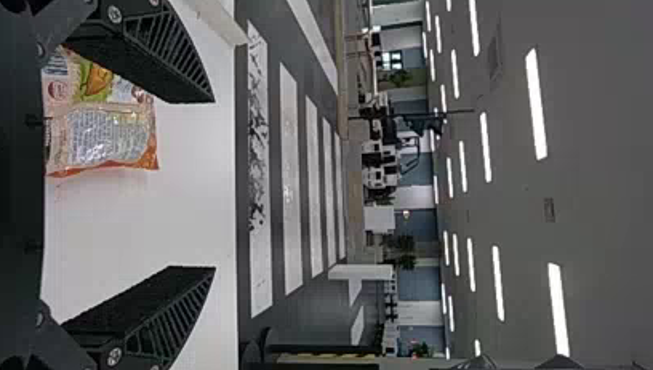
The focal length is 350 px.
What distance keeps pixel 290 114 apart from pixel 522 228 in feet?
11.263

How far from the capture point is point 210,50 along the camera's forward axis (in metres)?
0.676

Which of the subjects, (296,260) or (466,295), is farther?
(466,295)

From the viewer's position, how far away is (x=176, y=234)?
544 mm

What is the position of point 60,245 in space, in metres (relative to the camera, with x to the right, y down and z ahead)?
(-0.273, 0.063, 0.361)

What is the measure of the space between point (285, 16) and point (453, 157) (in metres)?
7.196

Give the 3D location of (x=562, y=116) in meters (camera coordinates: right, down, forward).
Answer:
(2.303, -0.672, 3.304)

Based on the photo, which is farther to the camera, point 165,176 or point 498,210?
point 498,210

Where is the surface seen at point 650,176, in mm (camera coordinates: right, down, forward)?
(2104, -52, 2186)

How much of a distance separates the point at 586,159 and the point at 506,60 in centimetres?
251.0

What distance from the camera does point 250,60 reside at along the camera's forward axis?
107.23 inches

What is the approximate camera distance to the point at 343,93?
22.357 ft

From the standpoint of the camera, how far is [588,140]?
2881mm

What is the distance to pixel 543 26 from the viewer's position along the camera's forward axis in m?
3.634

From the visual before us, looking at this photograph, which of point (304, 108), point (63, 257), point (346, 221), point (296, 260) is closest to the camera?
point (63, 257)

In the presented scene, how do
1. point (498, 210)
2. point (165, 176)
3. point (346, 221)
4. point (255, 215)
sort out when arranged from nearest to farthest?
point (165, 176) < point (255, 215) < point (498, 210) < point (346, 221)

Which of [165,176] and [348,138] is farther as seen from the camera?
[348,138]

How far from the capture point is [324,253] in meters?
4.806

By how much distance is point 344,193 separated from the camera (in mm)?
6722

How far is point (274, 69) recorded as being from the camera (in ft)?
10.619

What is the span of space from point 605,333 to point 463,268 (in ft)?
22.170

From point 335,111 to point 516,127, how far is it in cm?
303.0

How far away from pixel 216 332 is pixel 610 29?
130.19 inches
